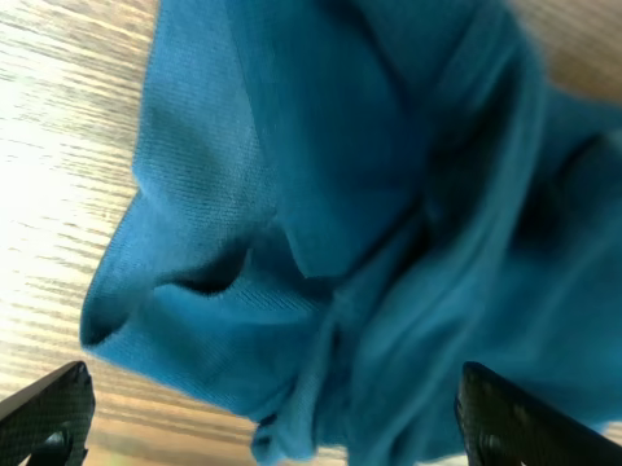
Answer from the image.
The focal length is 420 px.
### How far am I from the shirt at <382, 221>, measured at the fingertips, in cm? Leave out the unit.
7.9

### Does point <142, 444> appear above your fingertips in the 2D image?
no

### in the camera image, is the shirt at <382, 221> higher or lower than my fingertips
higher

